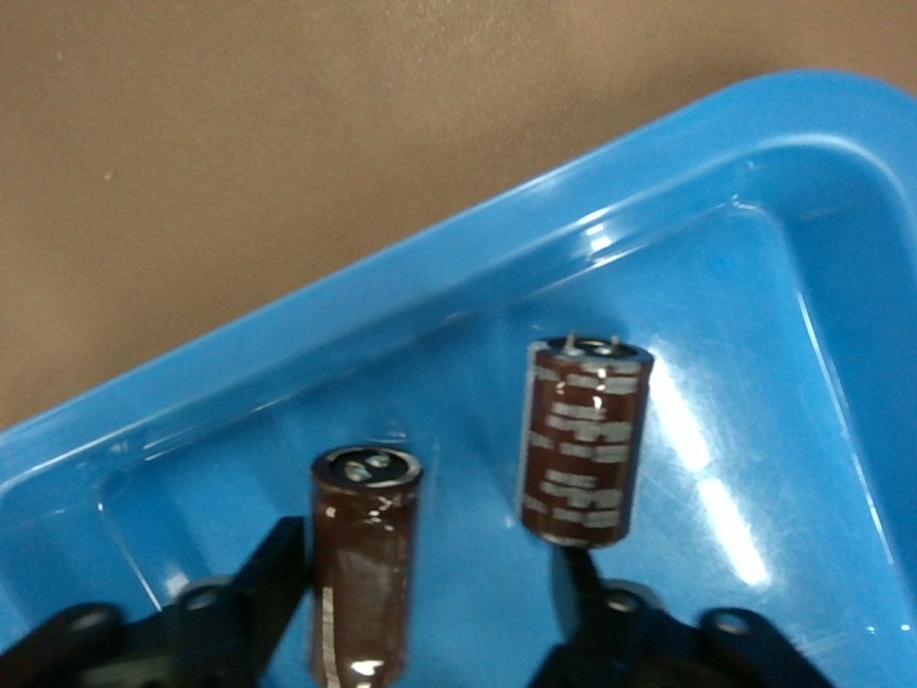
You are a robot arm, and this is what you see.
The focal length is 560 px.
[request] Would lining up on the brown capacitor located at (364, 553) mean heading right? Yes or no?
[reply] no
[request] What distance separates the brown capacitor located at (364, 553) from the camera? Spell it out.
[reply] thirteen centimetres
